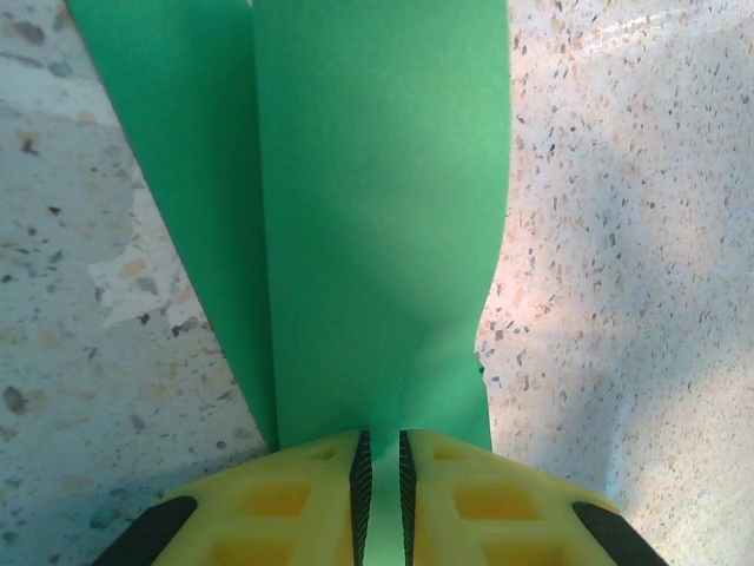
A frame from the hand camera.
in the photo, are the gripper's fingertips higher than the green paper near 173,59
No
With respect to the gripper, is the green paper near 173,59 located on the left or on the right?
Left
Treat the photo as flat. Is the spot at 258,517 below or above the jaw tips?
Below
